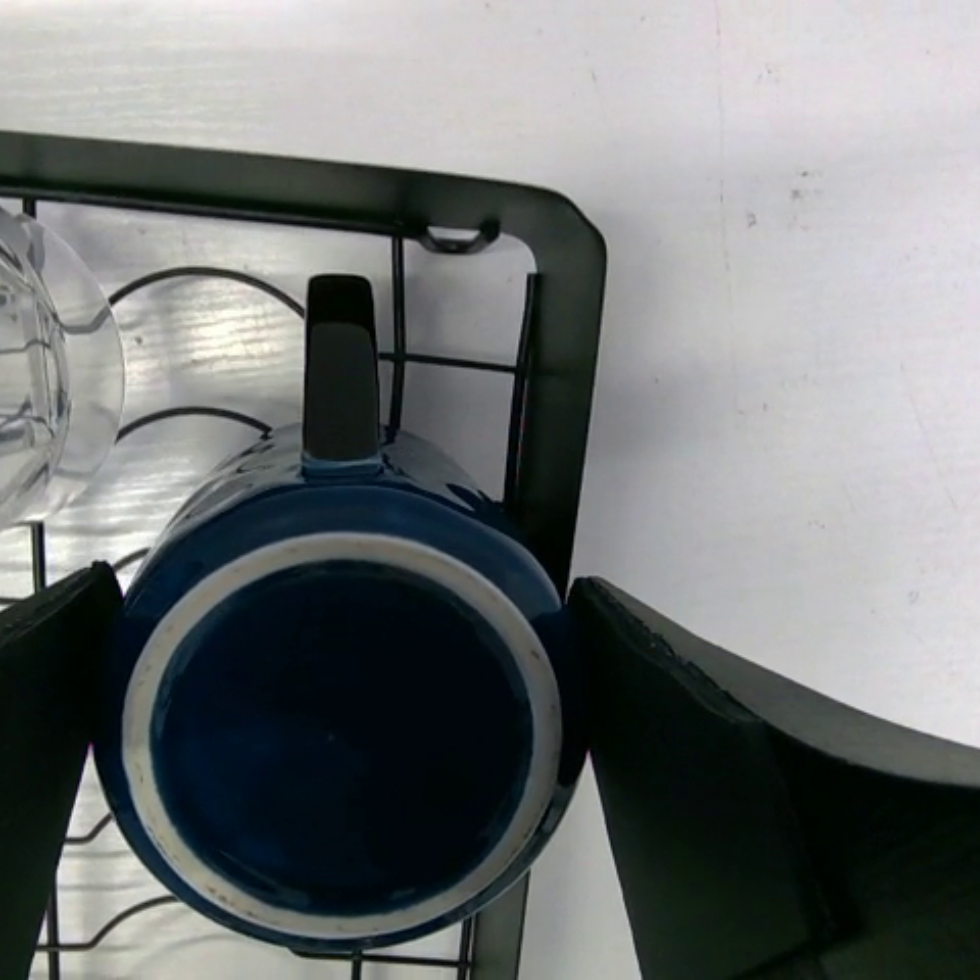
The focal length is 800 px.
<question>Is the dish rack at (203, 243) to the gripper's left or to its right?
(A) left
(B) right</question>
<answer>A</answer>
<question>Robot self-check: advance 5 cm in gripper direction; still short of the dish rack at (203, 243)?
(A) Yes
(B) No</question>
<answer>A</answer>
<question>I want to know how far the dark blue mug at (344, 746) is from the camera.
(A) 24.1 cm
(B) 12.9 cm</question>
<answer>B</answer>
